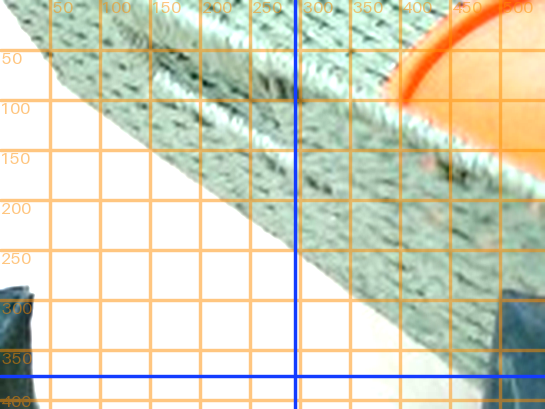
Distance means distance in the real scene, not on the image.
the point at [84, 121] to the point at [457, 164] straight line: 28 cm
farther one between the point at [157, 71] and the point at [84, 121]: the point at [84, 121]
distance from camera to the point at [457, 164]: 16 cm
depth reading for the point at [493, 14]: 32 cm
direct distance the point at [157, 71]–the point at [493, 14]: 14 cm
